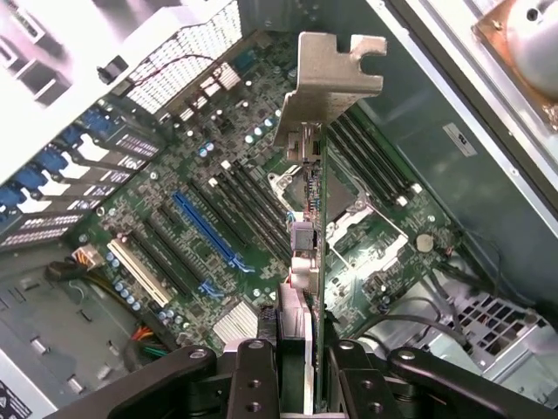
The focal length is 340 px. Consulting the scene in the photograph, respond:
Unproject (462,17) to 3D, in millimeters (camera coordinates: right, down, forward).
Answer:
(211, -225, 388)

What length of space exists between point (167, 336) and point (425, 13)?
1.489 feet

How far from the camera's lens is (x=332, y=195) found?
0.36 metres

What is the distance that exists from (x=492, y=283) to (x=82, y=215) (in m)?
0.45

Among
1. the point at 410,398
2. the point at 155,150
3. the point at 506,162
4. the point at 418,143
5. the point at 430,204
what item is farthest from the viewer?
the point at 430,204

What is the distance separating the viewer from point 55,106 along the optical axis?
0.684 feet

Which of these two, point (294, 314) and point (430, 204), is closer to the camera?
point (294, 314)

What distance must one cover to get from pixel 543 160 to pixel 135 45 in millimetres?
440

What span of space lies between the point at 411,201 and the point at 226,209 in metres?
0.20

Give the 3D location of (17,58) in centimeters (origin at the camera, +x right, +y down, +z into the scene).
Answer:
(-26.3, -15.7, 34.2)

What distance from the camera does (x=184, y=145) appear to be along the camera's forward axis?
1.184 ft

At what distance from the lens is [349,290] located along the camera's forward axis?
14.63 inches

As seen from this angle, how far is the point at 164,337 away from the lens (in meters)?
0.35

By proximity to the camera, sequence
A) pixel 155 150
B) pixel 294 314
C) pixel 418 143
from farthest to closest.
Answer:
pixel 155 150
pixel 418 143
pixel 294 314

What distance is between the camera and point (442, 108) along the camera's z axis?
0.24m

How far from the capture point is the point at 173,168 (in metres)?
0.36

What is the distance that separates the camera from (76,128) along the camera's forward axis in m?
0.24

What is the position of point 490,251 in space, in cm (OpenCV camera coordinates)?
(22.0, 4.0, 35.3)

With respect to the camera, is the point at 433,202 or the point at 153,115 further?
the point at 433,202

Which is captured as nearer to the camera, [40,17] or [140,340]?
[140,340]

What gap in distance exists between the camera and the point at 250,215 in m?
0.36

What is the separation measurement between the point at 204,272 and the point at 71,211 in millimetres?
141

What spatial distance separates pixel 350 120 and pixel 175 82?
0.18 meters
